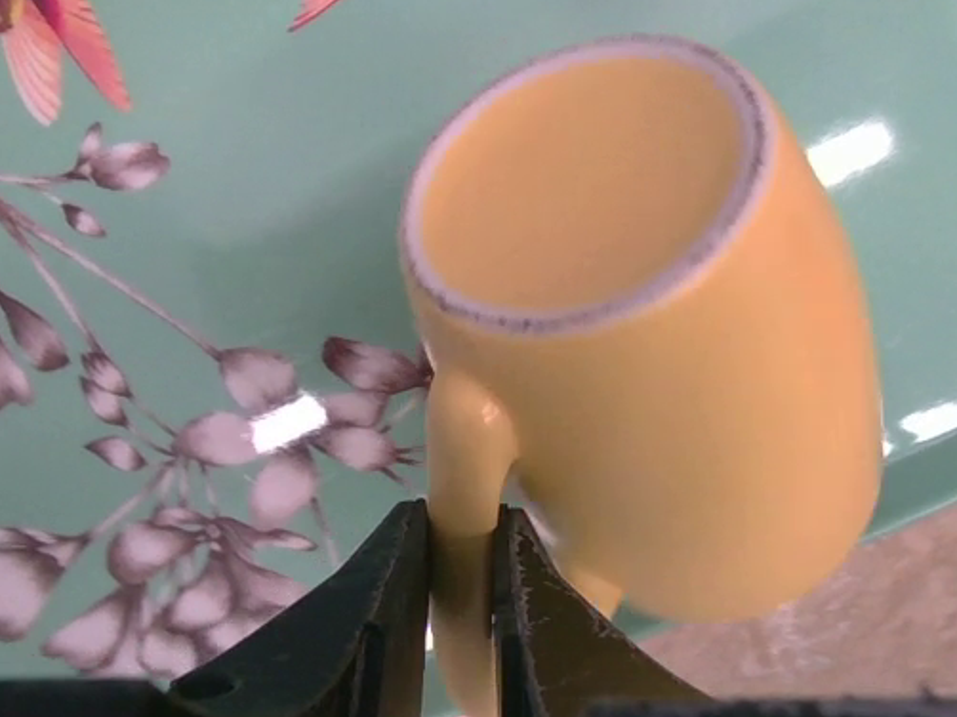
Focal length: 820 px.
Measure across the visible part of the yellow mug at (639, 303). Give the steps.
Real size ≈ 10.6 cm
Endpoints: (616, 42), (667, 618)
Apparent size = √((667 − 616)² + (618 − 42)²) = 578 px
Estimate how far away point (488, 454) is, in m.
0.13
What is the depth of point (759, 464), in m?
0.14
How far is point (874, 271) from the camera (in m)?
0.23
